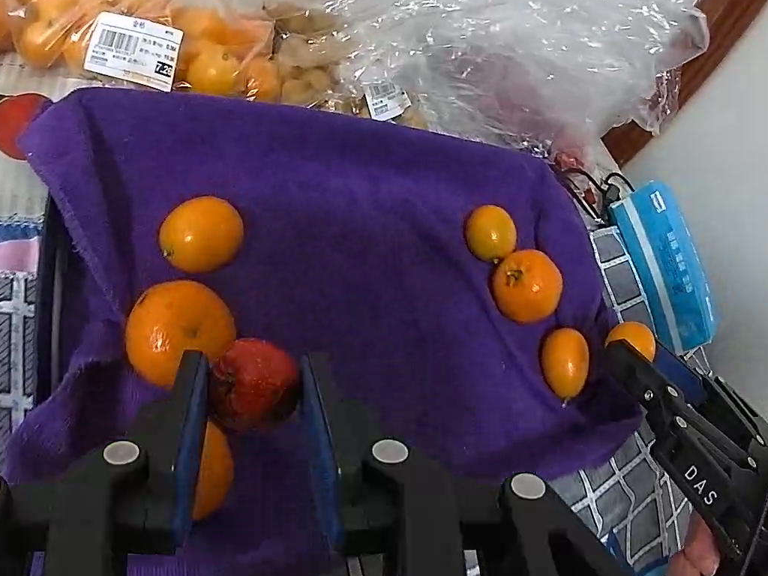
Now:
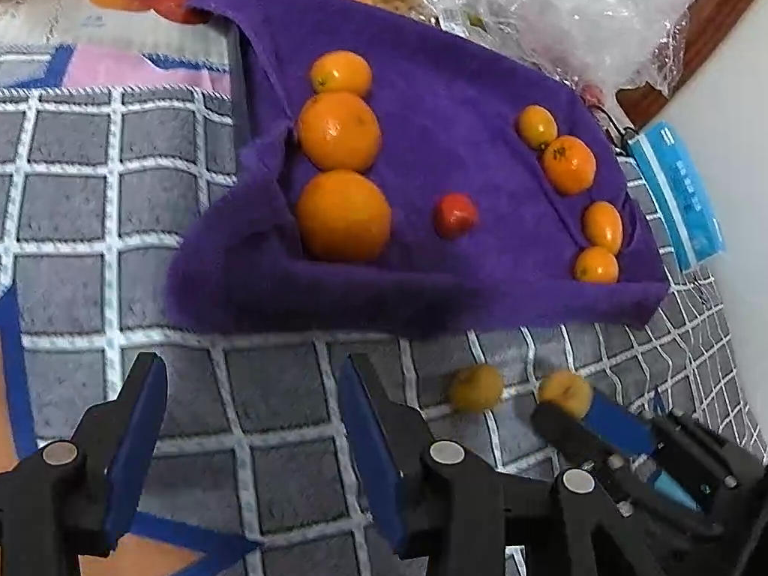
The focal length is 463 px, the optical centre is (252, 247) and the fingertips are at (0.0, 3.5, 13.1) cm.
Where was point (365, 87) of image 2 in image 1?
[230, 245]
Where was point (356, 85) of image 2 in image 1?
[215, 248]
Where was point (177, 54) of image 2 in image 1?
[7, 213]
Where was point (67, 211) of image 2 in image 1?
out of view
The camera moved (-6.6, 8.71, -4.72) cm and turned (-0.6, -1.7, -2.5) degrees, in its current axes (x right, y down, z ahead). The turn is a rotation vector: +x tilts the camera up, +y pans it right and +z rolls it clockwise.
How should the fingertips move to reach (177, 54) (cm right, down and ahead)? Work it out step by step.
In image 1: (7, 213)
Lens distortion: too large to triangulate
Depth by eye ≈ 24.6 cm
Right of the camera ≈ -4.3 cm
Down from the camera ≈ -11.0 cm
Offset = (right, down, depth) − fingertips = (-4.3, -11.0, 24.6) − (0.0, 3.5, 13.1) = (-4.3, -14.5, 11.5) cm
Would closing now pinch that exact spot? no
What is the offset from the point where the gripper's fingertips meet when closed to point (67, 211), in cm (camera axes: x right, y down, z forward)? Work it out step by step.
In image 1: out of view, so can't triangulate
Depth by eye ≈ 17.8 cm
Right of the camera ≈ -7.6 cm
Down from the camera ≈ -1.5 cm
Offset = (right, down, depth) − fingertips = (-7.6, -1.5, 17.8) − (0.0, 3.5, 13.1) = (-7.6, -5.0, 4.7) cm
Would closing now pinch that exact spot? no
